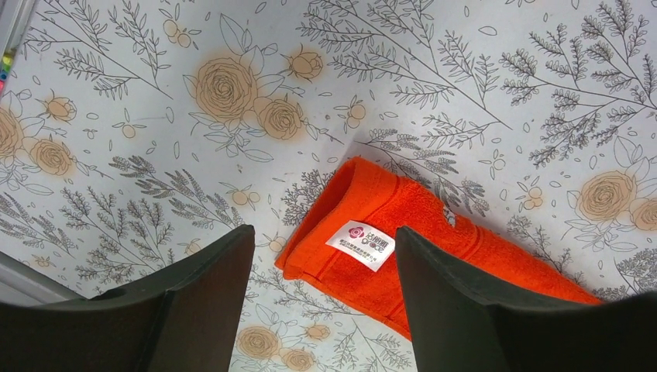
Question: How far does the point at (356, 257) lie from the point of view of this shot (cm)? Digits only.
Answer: 25.1

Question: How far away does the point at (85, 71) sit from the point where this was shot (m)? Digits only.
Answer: 0.218

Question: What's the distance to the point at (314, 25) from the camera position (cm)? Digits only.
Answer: 20.4

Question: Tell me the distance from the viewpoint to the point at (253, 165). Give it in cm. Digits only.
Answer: 23.9

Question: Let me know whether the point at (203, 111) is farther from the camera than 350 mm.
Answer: no

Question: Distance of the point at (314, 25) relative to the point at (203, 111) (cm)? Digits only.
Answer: 9.3

